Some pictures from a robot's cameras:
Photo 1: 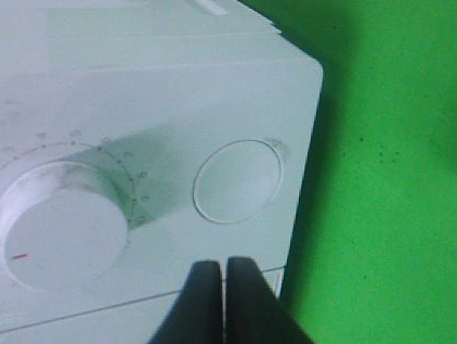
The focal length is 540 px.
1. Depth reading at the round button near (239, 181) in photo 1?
19.1 cm
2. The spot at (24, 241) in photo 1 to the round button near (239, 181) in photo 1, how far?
7.4 cm
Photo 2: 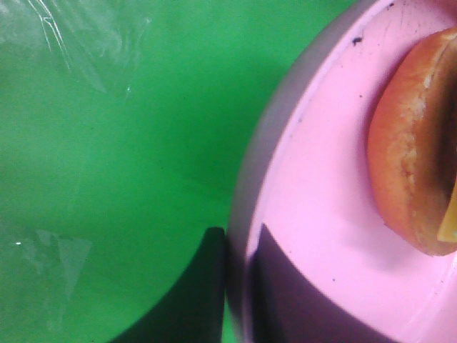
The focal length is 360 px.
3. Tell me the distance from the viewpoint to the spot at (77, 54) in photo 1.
16.1 cm
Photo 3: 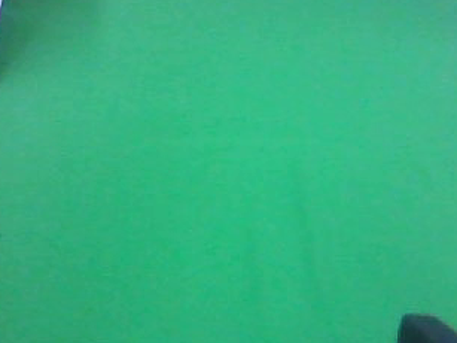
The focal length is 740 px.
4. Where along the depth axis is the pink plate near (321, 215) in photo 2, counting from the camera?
13.9 cm
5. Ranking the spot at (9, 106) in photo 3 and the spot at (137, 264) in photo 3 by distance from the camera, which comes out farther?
the spot at (9, 106) in photo 3
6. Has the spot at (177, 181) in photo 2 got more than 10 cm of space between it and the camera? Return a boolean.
true
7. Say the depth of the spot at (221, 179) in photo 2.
26.3 cm
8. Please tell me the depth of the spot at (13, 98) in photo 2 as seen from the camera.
17.2 cm
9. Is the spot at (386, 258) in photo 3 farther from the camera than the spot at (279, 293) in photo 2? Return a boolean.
true
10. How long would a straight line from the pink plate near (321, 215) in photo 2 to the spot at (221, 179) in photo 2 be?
13.1 cm
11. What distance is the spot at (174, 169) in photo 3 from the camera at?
47.5 cm
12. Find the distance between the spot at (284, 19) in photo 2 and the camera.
25.1 cm
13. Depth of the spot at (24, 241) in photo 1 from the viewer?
15.3 cm
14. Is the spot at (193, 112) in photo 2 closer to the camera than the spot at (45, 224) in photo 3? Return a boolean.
true
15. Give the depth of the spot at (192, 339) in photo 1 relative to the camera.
8.4 cm
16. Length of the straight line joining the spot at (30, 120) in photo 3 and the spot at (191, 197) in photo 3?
12.7 cm
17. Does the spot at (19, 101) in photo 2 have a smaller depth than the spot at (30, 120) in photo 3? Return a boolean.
true
